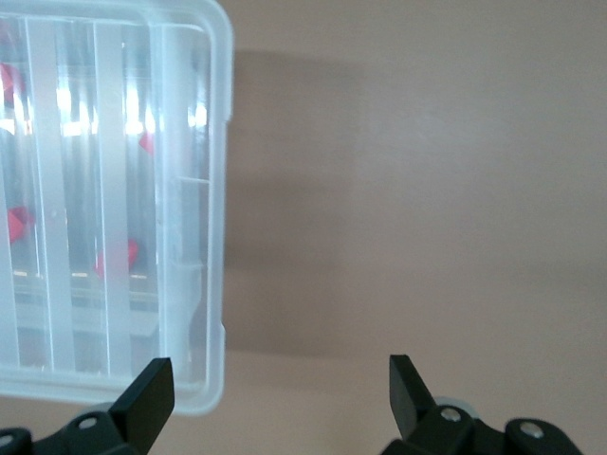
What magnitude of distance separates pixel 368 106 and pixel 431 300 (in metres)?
0.284

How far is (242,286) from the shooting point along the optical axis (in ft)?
1.758

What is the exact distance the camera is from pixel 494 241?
50.2cm

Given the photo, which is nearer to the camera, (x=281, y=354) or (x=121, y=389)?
(x=121, y=389)

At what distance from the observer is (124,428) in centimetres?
11.2

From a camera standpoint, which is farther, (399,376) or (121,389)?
(121,389)

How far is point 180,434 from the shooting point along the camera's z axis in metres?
0.592

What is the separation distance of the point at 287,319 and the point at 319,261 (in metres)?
0.102

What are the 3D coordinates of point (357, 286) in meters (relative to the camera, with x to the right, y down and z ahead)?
(0.073, 0.083, 0.526)

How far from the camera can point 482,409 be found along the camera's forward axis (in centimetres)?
55.2

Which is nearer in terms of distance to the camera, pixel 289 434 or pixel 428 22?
pixel 428 22

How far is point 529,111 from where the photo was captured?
467 millimetres

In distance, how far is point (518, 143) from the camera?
475mm

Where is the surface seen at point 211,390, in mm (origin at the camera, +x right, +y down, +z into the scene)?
(-99, 169, 384)

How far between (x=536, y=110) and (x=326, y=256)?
332 millimetres

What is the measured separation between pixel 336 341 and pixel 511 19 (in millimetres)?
484

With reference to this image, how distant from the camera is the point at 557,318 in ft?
1.700
